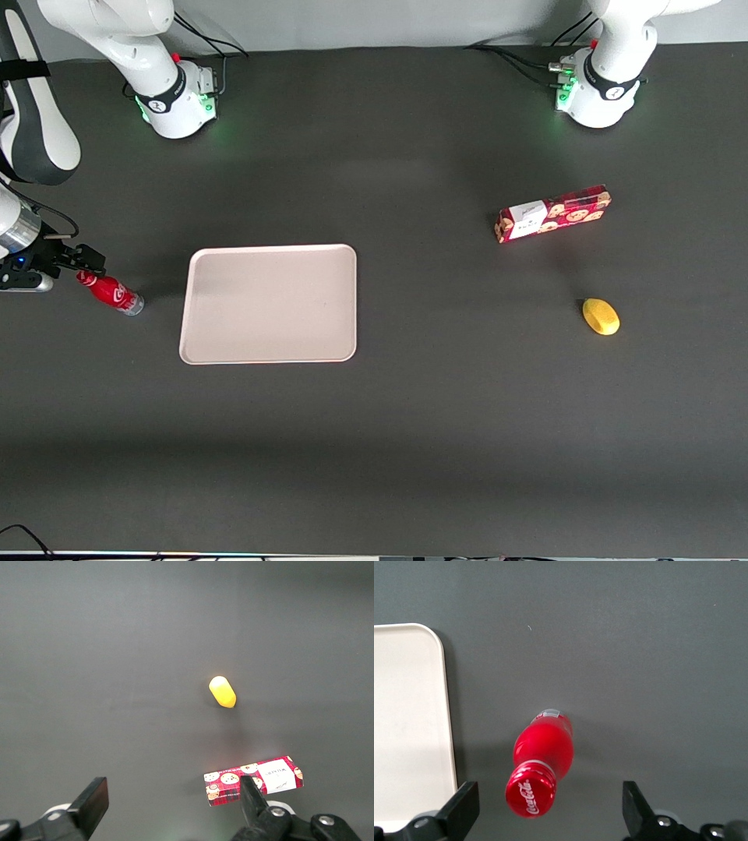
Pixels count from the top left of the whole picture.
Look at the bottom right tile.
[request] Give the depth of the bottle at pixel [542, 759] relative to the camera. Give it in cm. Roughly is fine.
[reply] about 16 cm
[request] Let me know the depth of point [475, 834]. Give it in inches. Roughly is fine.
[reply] about 13 in
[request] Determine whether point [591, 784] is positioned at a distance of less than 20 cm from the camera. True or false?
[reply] false
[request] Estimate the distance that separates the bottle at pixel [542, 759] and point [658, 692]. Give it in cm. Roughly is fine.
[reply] about 21 cm
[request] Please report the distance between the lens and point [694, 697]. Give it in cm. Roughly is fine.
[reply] about 31 cm
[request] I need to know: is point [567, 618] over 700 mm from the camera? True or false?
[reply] false
